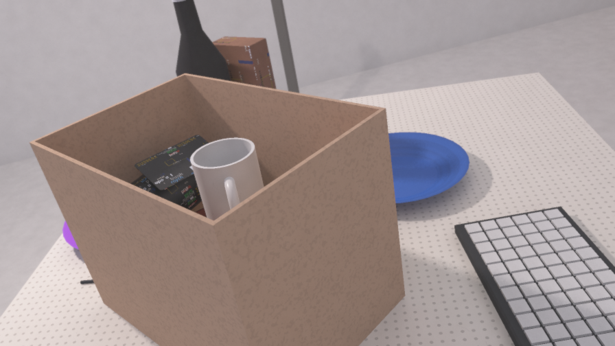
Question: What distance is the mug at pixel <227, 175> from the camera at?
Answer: Approximately 52.1cm.

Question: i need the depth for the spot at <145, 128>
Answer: Approximately 64.4cm.

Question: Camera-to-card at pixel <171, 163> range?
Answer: Approximately 60.3cm.

